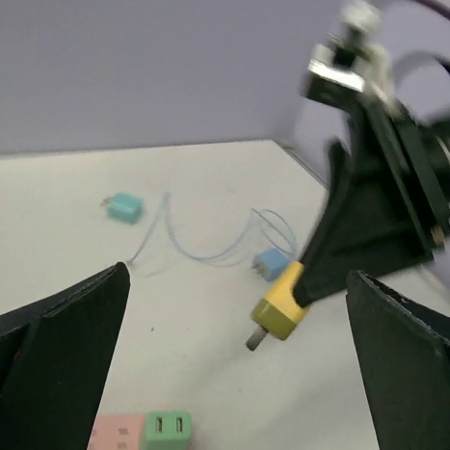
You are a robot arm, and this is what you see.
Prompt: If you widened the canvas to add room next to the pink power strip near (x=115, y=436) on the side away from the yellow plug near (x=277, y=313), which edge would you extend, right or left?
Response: left

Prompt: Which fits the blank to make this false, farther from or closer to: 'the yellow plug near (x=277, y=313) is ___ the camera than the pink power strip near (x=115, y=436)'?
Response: farther from

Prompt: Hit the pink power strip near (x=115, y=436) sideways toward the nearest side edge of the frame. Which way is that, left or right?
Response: left

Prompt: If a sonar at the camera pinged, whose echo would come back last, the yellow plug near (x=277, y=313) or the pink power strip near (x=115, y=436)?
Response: the pink power strip

